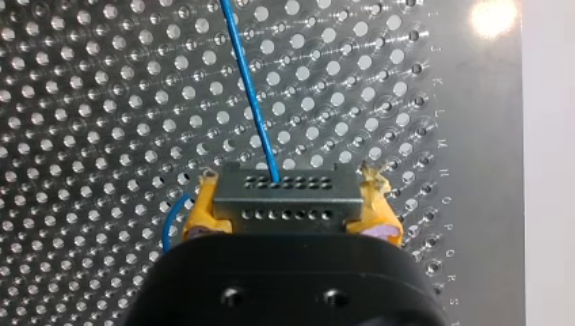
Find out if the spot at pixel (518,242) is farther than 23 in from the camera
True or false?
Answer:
False.
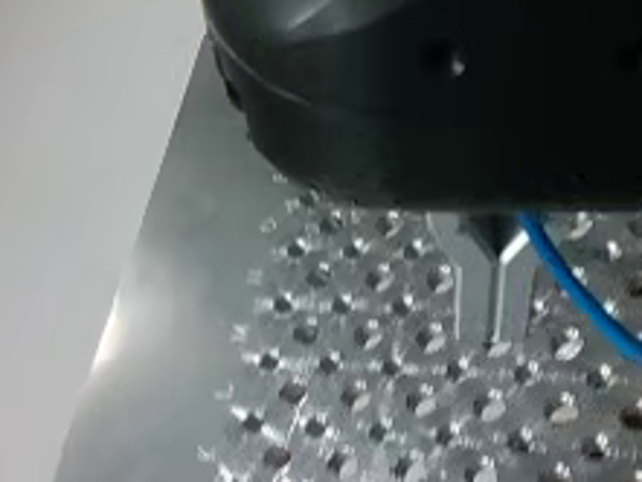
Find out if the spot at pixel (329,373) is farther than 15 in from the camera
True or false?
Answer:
False.
